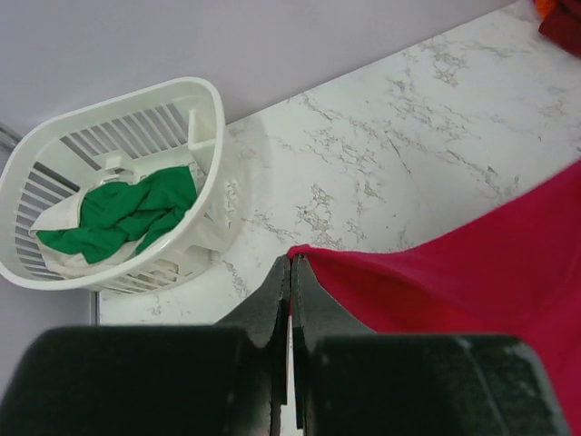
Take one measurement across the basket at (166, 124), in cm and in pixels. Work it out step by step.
True size ≈ 33.9 cm
Edge pixels: (86, 108), (143, 292)
Apparent size = √((143 - 86)² + (292 - 108)²) = 193 px
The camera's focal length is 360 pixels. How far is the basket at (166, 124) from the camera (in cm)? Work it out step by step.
Distance = focal length · true size / apparent size = 360 · 33.9 / 193 = 63.2 cm
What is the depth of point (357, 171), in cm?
61.1
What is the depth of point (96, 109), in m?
0.62
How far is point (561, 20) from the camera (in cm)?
59.2
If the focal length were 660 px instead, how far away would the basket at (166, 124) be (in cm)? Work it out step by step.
Distance = focal length · true size / apparent size = 660 · 33.9 / 193 = 115.9 cm
